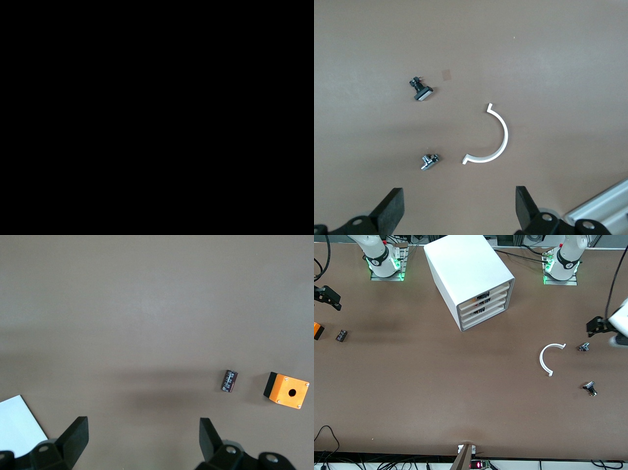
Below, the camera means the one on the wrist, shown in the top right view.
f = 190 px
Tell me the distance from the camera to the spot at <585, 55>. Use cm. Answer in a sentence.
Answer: Seen from the camera, the spot at <585, 55> lies at a depth of 52.2 centimeters.
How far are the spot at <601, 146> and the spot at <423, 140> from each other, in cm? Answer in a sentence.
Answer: A straight line from the spot at <601, 146> to the spot at <423, 140> would be 52.5 centimeters long.
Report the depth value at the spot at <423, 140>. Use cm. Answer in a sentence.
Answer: The spot at <423, 140> lies at roughly 56.7 centimeters from the camera.
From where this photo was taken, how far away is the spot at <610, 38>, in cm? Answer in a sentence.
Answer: The picture puts the spot at <610, 38> at a depth of 51.4 centimeters.
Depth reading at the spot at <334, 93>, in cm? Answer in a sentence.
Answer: The camera is separated from the spot at <334, 93> by 55.4 centimeters.
